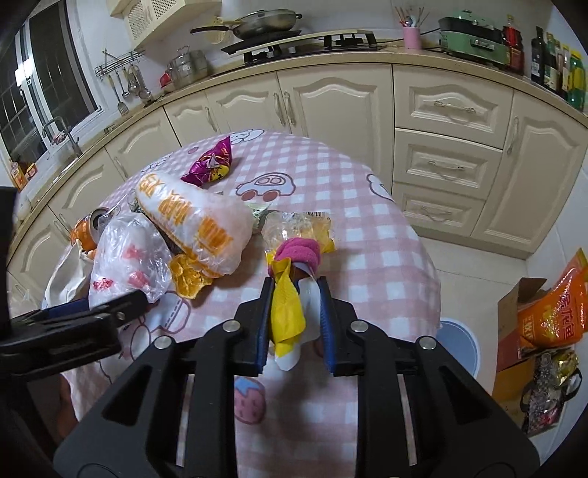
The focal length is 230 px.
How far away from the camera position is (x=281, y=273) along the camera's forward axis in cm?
11.0

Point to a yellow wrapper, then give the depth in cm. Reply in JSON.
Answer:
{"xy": [286, 313], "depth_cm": 9.1}

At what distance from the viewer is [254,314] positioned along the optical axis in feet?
0.296

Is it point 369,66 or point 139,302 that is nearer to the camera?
point 139,302

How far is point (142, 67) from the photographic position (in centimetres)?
115.4

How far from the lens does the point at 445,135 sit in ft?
1.872

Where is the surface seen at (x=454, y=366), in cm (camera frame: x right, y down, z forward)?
(5.3, 4.7, 5.1)

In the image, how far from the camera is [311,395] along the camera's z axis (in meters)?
0.095

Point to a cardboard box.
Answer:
(514,331)

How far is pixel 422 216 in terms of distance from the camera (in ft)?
2.793

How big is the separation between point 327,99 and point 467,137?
485mm

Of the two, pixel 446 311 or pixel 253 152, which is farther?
pixel 446 311

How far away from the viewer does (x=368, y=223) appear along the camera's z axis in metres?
0.167

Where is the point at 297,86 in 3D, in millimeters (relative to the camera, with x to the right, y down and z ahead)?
(5, -484, 688)

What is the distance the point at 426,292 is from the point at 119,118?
193.6 cm

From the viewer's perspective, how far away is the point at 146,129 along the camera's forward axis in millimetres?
977

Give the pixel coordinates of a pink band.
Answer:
(300,254)

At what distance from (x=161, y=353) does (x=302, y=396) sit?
0.251 feet

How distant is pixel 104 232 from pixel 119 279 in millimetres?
58

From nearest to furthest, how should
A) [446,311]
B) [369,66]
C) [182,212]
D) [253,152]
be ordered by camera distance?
1. [182,212]
2. [253,152]
3. [369,66]
4. [446,311]

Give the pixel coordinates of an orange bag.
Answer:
(551,313)
